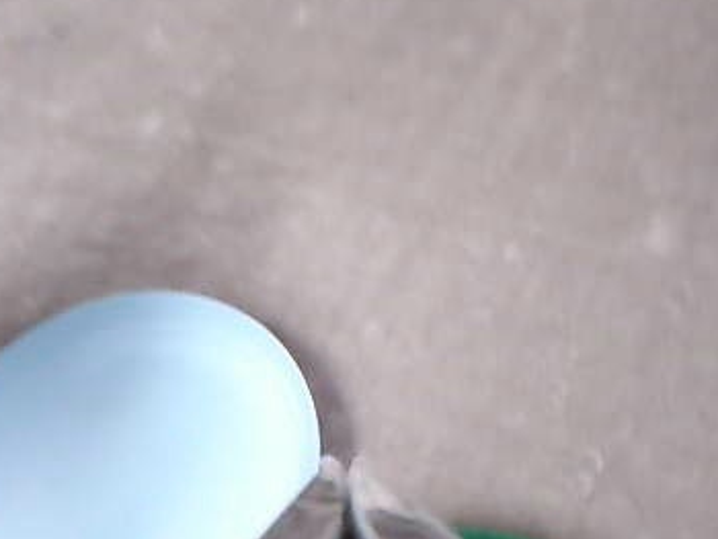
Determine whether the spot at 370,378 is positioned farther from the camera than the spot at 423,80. No
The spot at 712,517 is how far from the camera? About 0.393 m from the camera.
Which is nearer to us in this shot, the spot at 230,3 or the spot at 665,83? That's the spot at 665,83.
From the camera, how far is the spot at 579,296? Maybe 0.470 m.
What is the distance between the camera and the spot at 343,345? Depth: 0.476 m.
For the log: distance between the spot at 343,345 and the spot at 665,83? Around 0.246 m.
